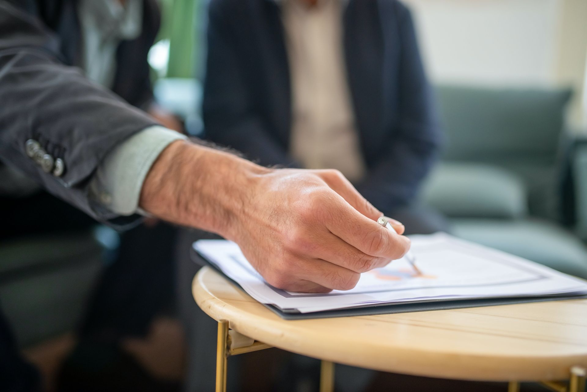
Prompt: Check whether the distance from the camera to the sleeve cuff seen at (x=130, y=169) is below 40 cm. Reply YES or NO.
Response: NO

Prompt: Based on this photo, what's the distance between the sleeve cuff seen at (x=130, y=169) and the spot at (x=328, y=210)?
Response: around 19.7 cm

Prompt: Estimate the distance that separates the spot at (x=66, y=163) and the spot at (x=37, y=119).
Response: around 5.3 cm

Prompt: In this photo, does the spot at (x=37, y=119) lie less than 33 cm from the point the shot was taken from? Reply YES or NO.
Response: NO

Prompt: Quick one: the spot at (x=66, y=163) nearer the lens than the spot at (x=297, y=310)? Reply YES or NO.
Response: NO

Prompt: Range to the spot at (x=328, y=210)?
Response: around 43.5 cm

